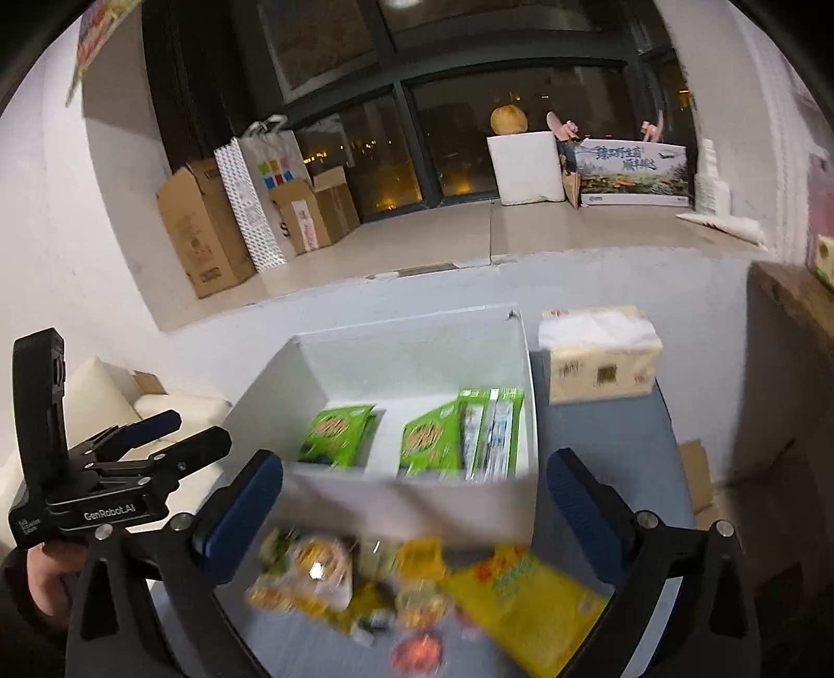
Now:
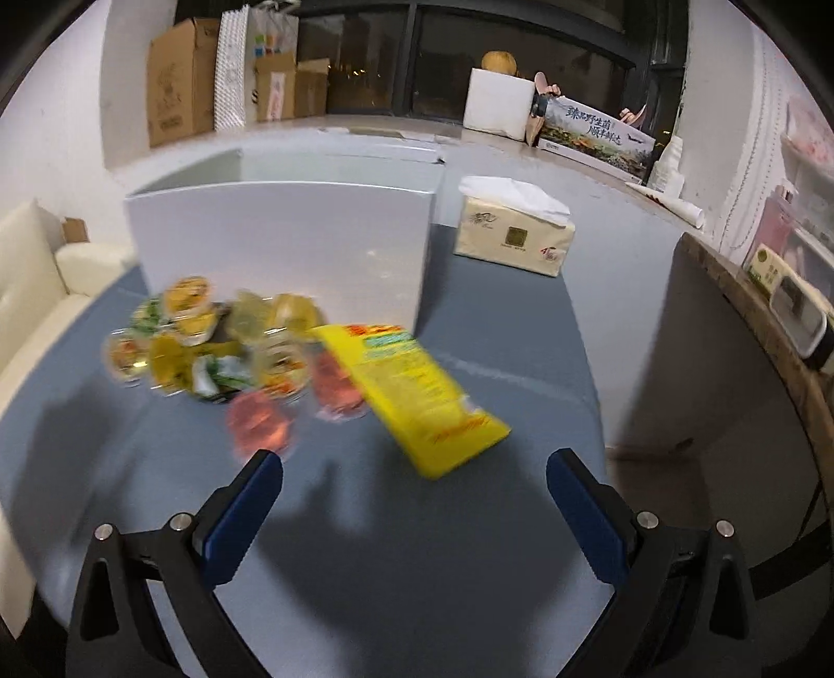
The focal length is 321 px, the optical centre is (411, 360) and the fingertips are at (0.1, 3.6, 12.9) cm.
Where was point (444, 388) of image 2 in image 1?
[564, 606]
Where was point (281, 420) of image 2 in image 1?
[433, 646]
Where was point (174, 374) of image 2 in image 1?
[324, 612]
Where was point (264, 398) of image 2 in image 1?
[418, 644]
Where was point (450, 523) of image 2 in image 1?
out of view
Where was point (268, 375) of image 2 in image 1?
[414, 617]
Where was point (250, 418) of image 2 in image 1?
[410, 658]
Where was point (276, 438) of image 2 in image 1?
[433, 662]
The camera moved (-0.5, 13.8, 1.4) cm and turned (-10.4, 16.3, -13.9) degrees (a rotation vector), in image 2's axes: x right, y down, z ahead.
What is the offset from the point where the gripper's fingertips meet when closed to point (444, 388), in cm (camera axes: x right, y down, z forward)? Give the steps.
Same point in image 1: (564, 606)
Lens distortion: too large to triangulate
Depth ~ 19.2 cm
Right of the camera = (x - centre x) * depth / focal length = (444 - 411) * 19.2 / 321 = 2.0 cm
Down from the camera = (y - centre y) * depth / focal length = (388 - 360) * 19.2 / 321 = 1.7 cm
Offset = (right, down, depth) - fingertips = (2.0, 1.7, 19.2) - (0.1, 3.6, 12.9) = (1.9, -1.9, 6.3) cm
Between the fingers? no
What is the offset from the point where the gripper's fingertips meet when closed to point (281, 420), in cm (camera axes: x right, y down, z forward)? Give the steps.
Same point in image 1: (433, 646)
Lens distortion: too large to triangulate
Depth ~ 18.1 cm
Right of the camera ~ -7.8 cm
Down from the camera ~ 3.6 cm
Offset = (right, down, depth) - fingertips = (-7.8, 3.6, 18.1) - (0.1, 3.6, 12.9) = (-7.9, 0.0, 5.2) cm
Between the fingers? no
